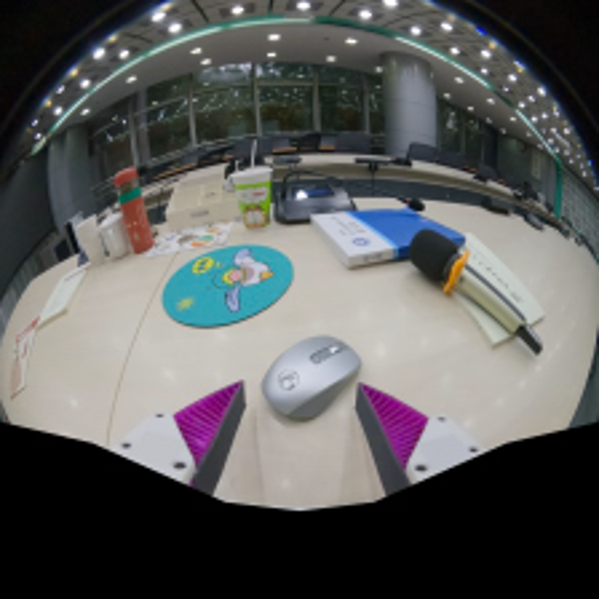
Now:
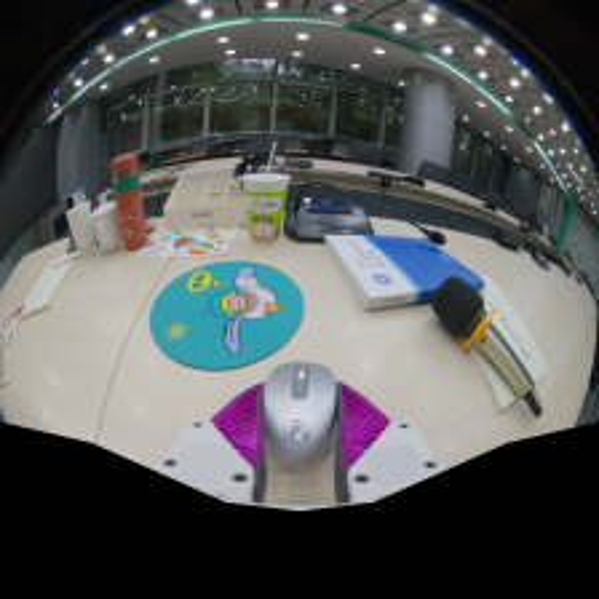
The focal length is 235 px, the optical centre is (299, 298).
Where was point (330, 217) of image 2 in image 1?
[314, 200]
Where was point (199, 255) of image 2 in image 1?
[201, 246]
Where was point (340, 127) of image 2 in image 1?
[326, 120]
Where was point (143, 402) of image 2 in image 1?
[157, 361]
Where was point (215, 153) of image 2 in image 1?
[206, 162]
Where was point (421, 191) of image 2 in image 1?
[408, 171]
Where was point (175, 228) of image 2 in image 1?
[177, 229]
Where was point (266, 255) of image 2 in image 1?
[259, 238]
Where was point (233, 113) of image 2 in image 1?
[219, 121]
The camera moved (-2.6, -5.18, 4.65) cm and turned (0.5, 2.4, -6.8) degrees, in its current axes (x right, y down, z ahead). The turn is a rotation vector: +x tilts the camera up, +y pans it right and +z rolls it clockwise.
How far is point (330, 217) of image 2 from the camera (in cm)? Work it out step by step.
In image 1: (314, 200)
Lens distortion: too large to triangulate
Depth by eye ≈ 50.1 cm
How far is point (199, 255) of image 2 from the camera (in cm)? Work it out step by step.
In image 1: (201, 246)
Lens distortion: too large to triangulate
Depth by eye ≈ 41.3 cm
